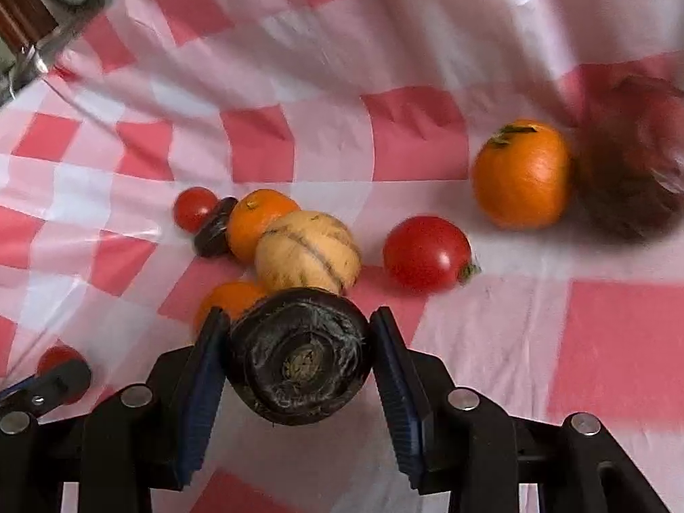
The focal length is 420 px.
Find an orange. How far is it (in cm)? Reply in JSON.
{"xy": [521, 174], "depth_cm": 13.9}
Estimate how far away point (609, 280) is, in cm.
12.2
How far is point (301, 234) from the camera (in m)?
0.170
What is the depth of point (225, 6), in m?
0.207
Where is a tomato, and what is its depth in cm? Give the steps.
Pixel: (426, 253)
Edge pixels: (412, 216), (439, 290)
Apparent size = √((439 − 412)² + (290 − 216)²) = 79 px
Actual size ≈ 3.0 cm
Depth = focal length × actual size / apparent size = 420 × 3.0 / 79 = 15.9 cm
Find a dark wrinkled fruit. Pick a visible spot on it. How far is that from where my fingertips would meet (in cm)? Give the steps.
Where the fingertips would meet: pixel (302, 331), depth ≈ 12.9 cm
Dark wrinkled fruit: pixel (208, 241), depth ≈ 24.7 cm
Ahead = object depth − fingertip depth = 24.7 − 12.9 = 11.8 cm
Right of the fingertips ≈ -5.5 cm
Down from the fingertips ≈ -2.1 cm
Total distance = √(ahead² + right² + down²) = √(11.8² + (-5.5)² + (-2.1)²) = 13.2 cm
